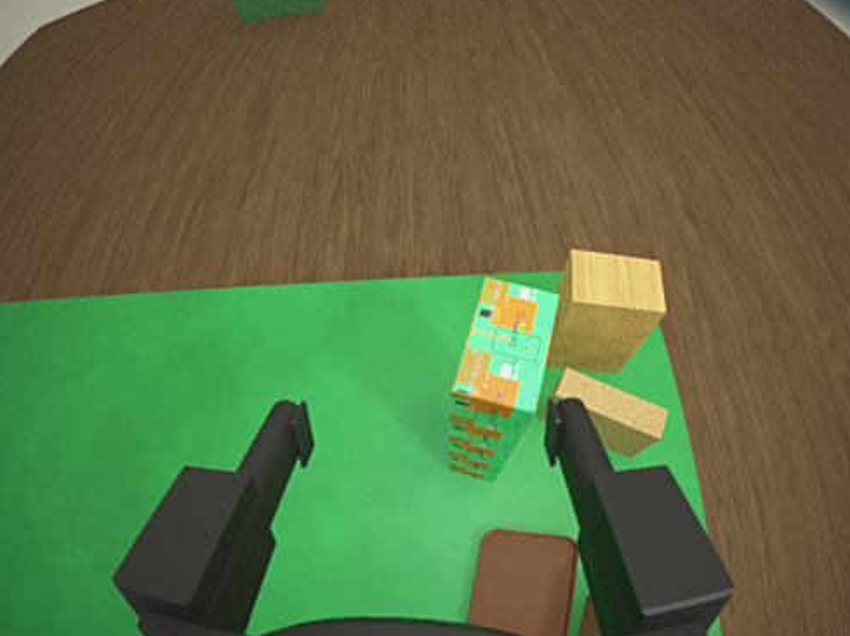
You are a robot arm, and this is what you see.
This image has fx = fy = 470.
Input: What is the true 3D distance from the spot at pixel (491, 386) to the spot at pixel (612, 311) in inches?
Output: ~7.9 in
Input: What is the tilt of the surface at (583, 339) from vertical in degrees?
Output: ~0°
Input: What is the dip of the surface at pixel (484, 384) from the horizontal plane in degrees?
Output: ~0°
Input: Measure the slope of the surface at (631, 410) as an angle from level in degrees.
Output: ~0°
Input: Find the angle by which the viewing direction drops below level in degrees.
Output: ~61°
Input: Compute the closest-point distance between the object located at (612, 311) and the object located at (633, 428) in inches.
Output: ~1.4 in
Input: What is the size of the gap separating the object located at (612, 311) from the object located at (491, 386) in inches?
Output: ~2.7 in
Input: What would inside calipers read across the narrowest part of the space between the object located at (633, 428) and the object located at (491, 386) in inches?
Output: ~1.3 in
